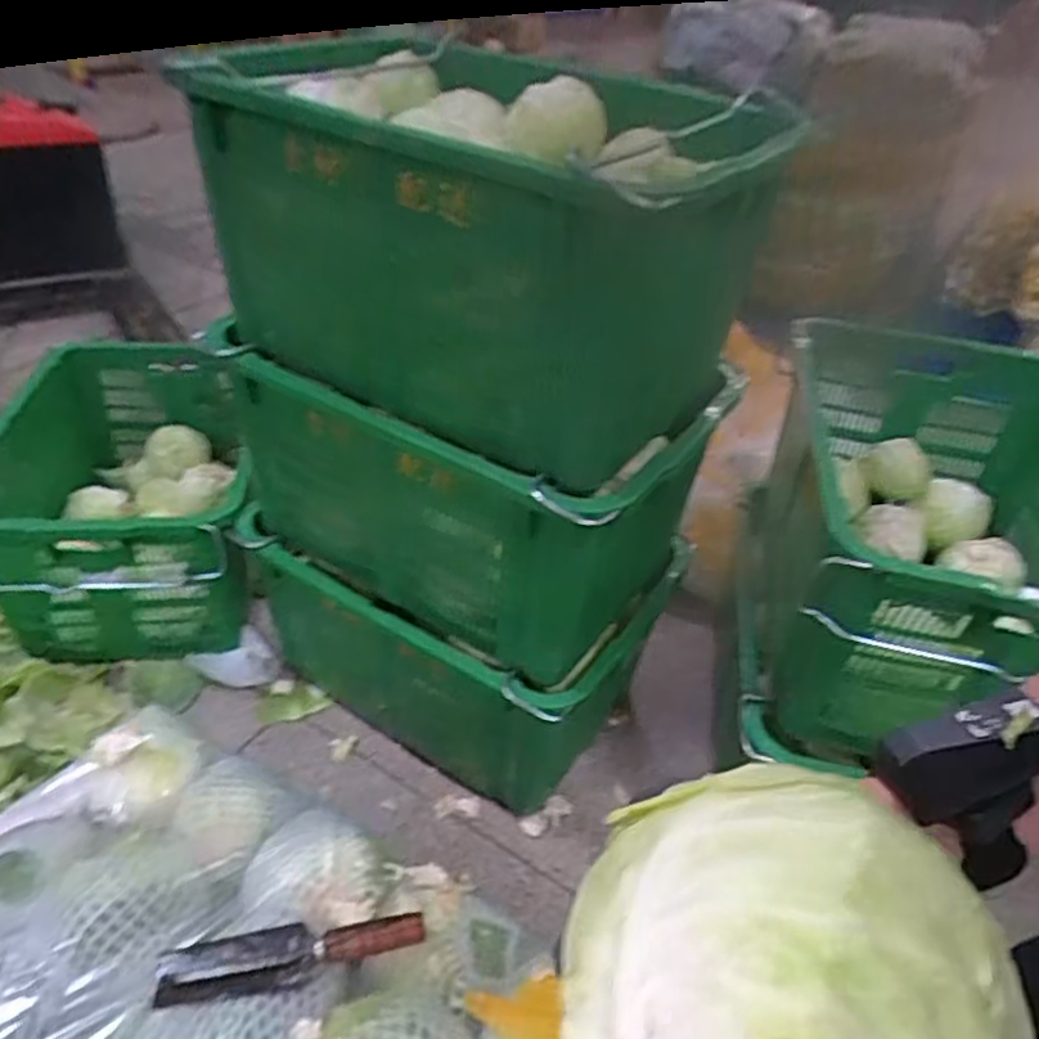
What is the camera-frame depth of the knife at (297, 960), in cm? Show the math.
Edges: (156, 984), (426, 928)
Actual size across the view: about 26.4 cm
Size in pixels = sqrt((426 - 156)^2 + (984 - 928)^2) = 276 px
Focal length: about 790 px
Distance from the camera = focal length * actual size / size in pixels = 790 * 26.4 / 276 = 75.6 cm
